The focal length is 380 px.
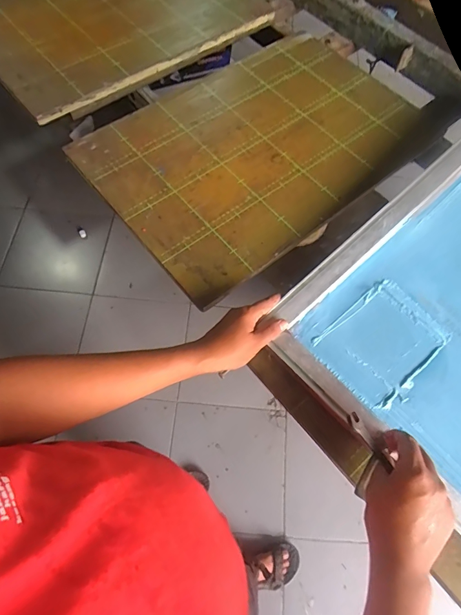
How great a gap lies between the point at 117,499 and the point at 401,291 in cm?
46.0

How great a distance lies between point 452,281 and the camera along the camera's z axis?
1.831ft

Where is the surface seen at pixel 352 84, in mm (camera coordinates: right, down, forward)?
(243, -442, 754)

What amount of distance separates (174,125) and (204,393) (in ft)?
3.182

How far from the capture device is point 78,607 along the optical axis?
0.194 m

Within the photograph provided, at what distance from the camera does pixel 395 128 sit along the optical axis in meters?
0.704

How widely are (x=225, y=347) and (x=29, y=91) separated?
622 mm

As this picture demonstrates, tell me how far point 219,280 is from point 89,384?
0.251 meters

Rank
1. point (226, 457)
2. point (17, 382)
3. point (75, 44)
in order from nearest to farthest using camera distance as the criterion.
point (17, 382) → point (75, 44) → point (226, 457)

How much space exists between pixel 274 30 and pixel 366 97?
372 millimetres

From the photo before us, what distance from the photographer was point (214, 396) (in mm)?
1412

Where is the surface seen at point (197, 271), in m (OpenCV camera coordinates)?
(-0.049, -0.054, 0.573)

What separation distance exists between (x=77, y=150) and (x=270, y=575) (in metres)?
1.173

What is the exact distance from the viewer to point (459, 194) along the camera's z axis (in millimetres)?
607

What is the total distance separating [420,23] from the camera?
2.732 feet

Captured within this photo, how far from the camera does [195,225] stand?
0.602 m

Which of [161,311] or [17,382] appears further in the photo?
[161,311]

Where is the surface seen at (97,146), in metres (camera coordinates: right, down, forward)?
(-0.233, -0.280, 0.664)

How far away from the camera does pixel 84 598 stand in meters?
0.200

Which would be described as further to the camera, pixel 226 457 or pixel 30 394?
pixel 226 457

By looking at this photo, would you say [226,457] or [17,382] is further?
[226,457]

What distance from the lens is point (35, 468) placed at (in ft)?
0.884

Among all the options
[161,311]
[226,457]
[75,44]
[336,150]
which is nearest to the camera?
[336,150]
